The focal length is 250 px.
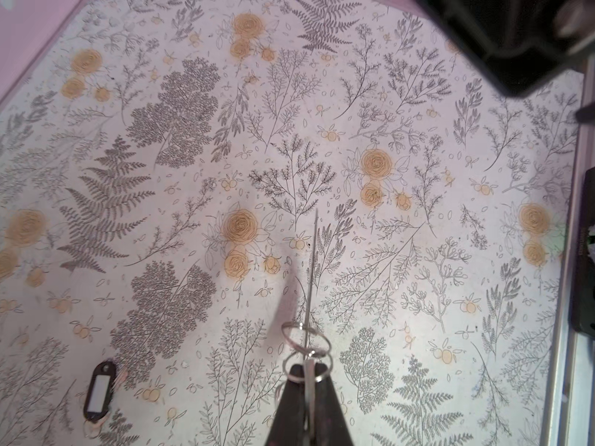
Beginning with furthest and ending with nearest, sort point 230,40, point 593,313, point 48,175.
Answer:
1. point 230,40
2. point 48,175
3. point 593,313

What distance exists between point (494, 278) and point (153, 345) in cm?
38.1

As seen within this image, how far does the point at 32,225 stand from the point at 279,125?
302 millimetres

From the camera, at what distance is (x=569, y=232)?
0.942ft

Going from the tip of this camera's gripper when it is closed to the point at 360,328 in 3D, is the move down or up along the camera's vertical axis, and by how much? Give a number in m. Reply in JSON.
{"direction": "down", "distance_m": 0.052}

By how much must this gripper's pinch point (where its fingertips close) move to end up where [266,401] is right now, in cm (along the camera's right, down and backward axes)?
(-3.4, 11.3, -15.3)

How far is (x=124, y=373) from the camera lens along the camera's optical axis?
0.834 ft

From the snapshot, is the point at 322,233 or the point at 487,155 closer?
the point at 322,233

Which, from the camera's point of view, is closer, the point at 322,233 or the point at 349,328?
the point at 349,328

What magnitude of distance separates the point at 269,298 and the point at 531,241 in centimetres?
31.8

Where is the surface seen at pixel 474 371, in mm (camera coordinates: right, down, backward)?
(189, 147, -249)

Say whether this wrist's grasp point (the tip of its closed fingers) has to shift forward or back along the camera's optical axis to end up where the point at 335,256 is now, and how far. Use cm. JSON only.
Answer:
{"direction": "forward", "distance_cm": 19.2}

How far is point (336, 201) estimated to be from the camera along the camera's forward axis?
0.988ft

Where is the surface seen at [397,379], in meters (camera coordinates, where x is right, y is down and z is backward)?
(0.105, 0.153, -0.248)

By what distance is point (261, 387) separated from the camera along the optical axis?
249mm

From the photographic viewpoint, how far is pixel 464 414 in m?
0.24

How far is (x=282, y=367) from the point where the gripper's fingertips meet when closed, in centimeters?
18.3

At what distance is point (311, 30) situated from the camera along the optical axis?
0.37 m

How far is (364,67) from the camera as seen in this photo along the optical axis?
35.5 centimetres

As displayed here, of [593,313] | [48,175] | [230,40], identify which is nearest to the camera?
[593,313]

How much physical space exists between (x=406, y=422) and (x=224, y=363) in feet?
0.63

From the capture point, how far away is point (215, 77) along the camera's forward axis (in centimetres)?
35.1

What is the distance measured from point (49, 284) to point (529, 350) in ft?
1.72

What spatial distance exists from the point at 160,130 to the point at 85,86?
120 mm

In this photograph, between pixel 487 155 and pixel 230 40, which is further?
pixel 230 40

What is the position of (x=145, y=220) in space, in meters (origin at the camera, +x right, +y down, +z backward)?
(-0.174, -0.002, -0.298)

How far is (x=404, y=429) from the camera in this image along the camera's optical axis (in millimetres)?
236
